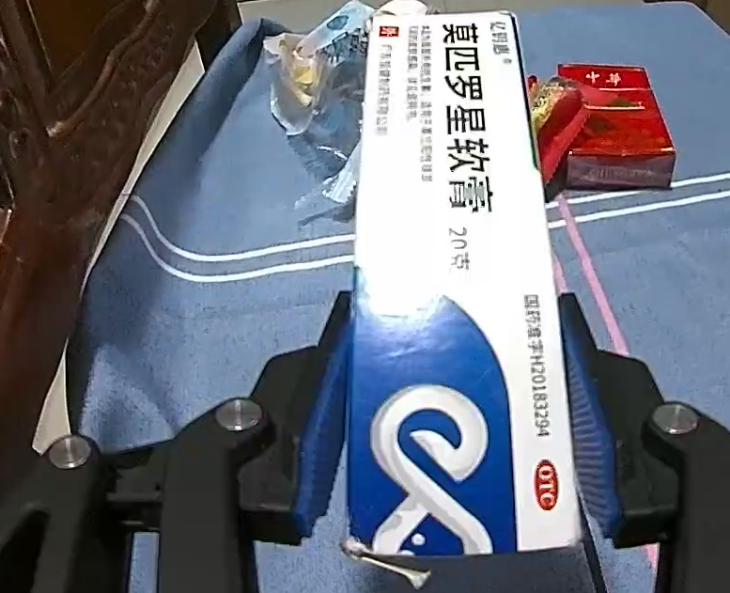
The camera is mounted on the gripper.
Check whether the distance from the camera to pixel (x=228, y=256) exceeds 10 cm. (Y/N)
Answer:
Y
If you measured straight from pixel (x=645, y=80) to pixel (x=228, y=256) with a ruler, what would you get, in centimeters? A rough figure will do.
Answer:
~25 cm
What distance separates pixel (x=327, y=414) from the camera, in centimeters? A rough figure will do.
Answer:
~9 cm
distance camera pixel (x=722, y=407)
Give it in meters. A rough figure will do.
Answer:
~0.18 m
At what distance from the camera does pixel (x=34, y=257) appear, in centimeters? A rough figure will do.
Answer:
~16 cm
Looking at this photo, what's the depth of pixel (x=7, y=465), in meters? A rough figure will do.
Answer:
~0.13 m
